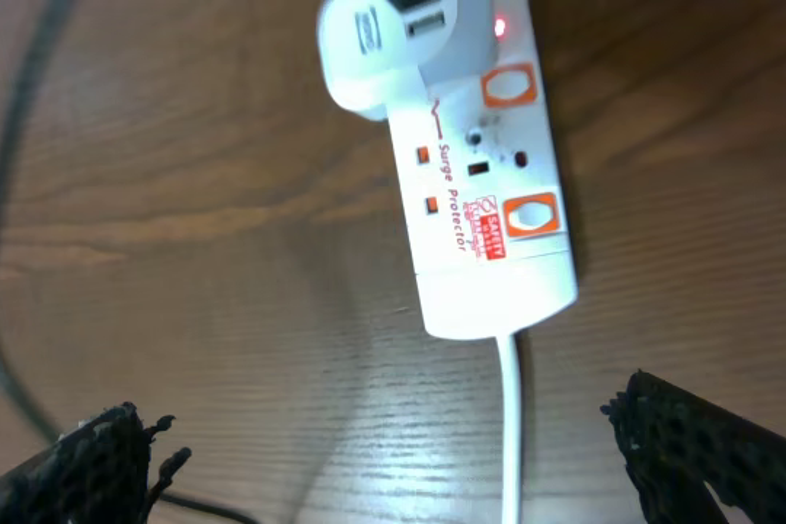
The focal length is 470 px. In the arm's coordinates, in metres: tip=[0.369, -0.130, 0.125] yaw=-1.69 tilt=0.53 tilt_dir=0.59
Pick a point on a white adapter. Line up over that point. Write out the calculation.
White adapter: pixel (430, 60)
Spot straight below the gripper: (463, 331)
Error right in the picture ~ -0.006 m
Error up in the picture ~ 0.104 m
Picture right, in the arm's axes = (cos(yaw), sin(yaw)) = (cos(-1.69), sin(-1.69)) = (-0.119, -0.993)
Picture up, in the arm's axes = (-sin(yaw), cos(yaw)) = (0.993, -0.119)
Move = error right * picture right + error up * picture up = -0.006 * (-0.119, -0.993) + 0.104 * (0.993, -0.119) = (0.104, -0.006) m
Target = tip + move = (0.369, -0.130) + (0.104, -0.006) = (0.473, -0.136) m
Length of the move = sqrt(0.104**2 + (-0.006)**2) = 0.104 m
Lined up already (within 0.02 m)? 0.104 >= 0.02, so no
